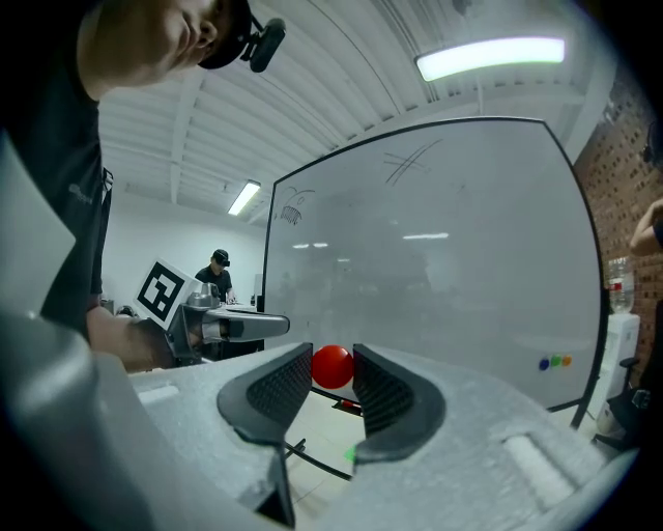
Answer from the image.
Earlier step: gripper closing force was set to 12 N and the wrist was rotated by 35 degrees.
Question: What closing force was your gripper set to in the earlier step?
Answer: 12 N

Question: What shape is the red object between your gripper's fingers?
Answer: It is round, like a ball.

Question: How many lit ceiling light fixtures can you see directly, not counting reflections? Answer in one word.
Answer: Two

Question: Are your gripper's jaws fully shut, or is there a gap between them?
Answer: Partly open, with a gap

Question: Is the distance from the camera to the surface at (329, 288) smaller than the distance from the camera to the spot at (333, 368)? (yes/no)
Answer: no

